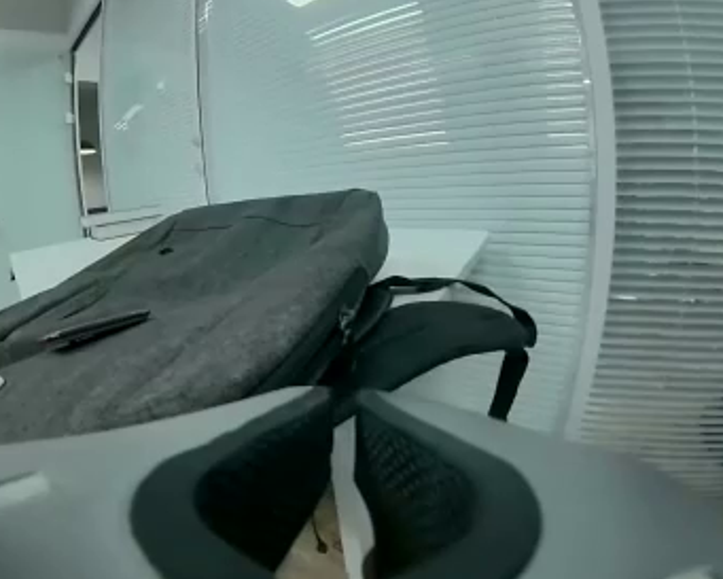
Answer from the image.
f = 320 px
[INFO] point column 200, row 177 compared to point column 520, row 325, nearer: point column 520, row 325
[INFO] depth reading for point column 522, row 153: 519 millimeters
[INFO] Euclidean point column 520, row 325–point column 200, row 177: 1098 millimeters
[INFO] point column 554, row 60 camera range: 427 millimeters
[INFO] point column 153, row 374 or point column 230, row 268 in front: point column 153, row 374
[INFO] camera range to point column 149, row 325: 180 millimeters
